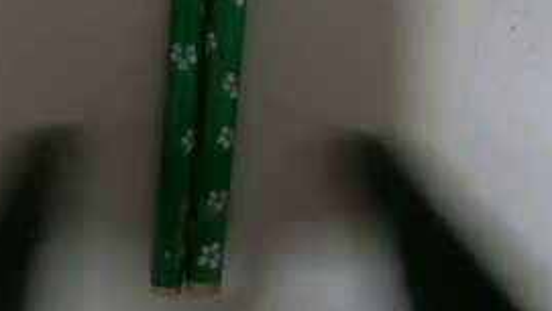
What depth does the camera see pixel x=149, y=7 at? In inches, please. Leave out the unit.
4.9
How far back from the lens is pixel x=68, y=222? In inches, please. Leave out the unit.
5.2
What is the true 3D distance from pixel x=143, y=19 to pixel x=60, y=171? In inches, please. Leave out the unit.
1.4
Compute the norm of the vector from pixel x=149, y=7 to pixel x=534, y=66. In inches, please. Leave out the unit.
3.0
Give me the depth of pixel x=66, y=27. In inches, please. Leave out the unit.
4.8
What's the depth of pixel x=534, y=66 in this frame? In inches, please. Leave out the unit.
5.5
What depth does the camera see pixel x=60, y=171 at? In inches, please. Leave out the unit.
5.1
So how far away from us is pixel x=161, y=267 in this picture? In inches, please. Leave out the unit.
5.3
